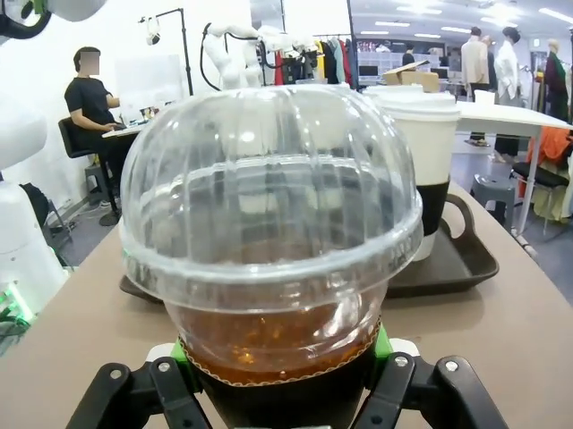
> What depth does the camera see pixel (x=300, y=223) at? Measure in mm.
79
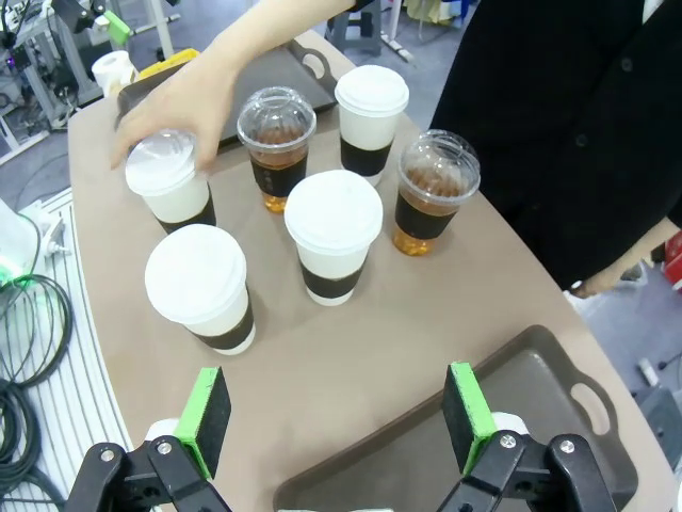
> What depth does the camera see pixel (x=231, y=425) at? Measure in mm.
397
